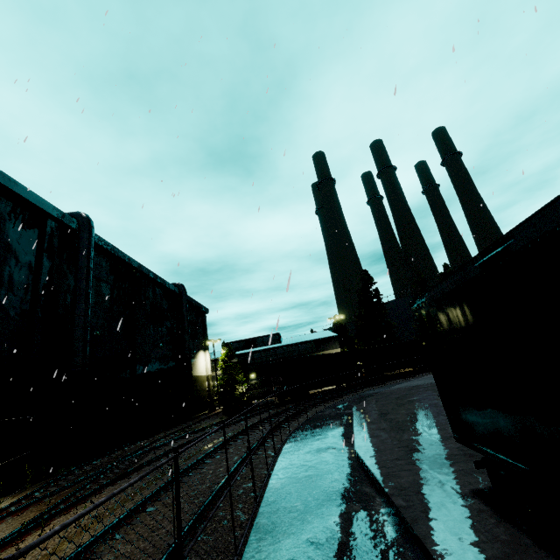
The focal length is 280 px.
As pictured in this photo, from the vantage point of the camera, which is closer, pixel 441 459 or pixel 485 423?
pixel 485 423

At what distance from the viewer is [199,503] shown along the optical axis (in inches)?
280

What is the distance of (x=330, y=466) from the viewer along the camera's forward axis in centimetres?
852

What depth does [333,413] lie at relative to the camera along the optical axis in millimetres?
18266

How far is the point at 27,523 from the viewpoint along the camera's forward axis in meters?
7.32

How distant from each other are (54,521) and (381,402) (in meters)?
16.2

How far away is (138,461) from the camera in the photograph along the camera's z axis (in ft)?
44.9

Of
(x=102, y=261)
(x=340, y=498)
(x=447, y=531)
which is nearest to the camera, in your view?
(x=447, y=531)

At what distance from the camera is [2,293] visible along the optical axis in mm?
14906

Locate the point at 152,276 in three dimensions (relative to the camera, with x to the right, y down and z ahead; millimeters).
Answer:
(-13641, -422, 30000)

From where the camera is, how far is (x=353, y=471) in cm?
827

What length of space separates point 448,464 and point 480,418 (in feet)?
10.6

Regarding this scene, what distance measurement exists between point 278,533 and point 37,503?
9.57 meters

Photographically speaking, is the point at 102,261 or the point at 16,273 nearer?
the point at 16,273

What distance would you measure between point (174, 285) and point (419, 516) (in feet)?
116

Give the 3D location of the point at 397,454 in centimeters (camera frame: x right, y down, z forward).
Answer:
(337, 500, 802)

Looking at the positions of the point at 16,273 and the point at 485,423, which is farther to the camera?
the point at 16,273

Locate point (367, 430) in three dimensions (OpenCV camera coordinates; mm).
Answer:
(3604, 6151, 11477)

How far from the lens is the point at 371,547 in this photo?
4992mm

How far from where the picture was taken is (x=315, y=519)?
5680mm

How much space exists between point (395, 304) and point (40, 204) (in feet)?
182

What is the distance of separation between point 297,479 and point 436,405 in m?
9.30

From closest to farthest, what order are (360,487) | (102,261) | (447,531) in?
(447,531)
(360,487)
(102,261)
